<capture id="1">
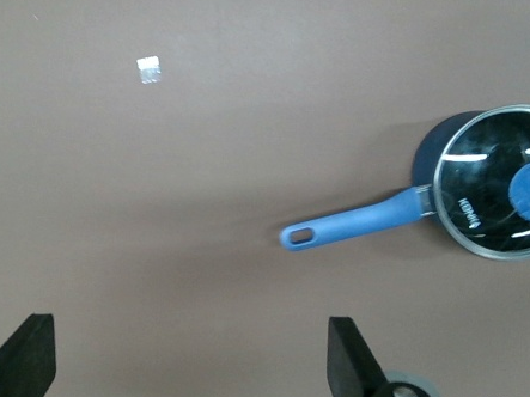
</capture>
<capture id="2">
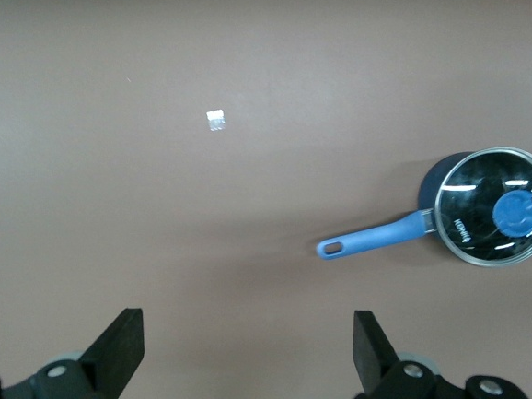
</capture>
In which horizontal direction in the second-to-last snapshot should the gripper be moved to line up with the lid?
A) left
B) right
B
